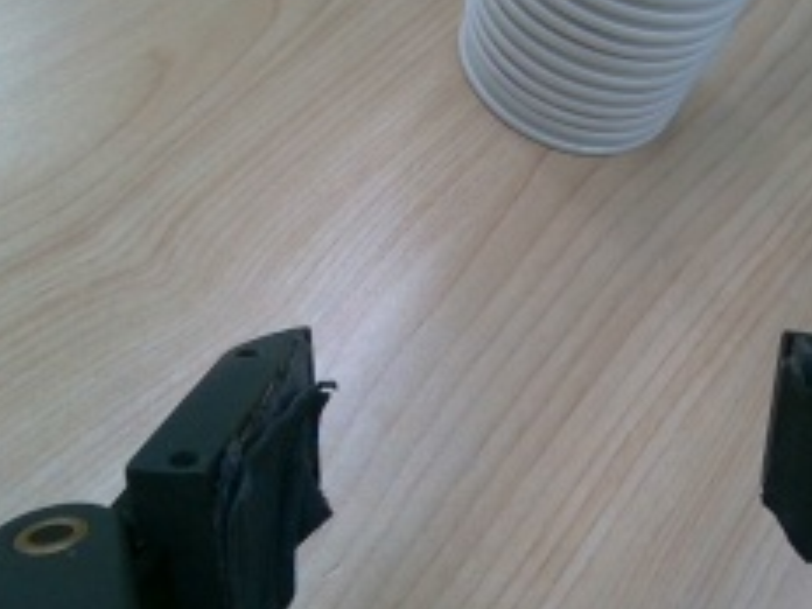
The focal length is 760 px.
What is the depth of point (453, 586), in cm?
16.5
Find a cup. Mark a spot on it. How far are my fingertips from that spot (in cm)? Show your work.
Where the fingertips would meet: pixel (537, 414), depth ≈ 11.2 cm
Cup: pixel (596, 29), depth ≈ 18.7 cm
Ahead = object depth − fingertip depth = 18.7 − 11.2 = 7.5 cm
Right of the fingertips ≈ 2.2 cm
Down from the fingertips ≈ -9.1 cm
Straight-line distance = √(ahead² + right² + down²) = √(7.5² + 2.2² + (-9.1)²) = 12.0 cm
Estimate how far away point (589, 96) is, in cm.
20.5
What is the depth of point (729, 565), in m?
0.180
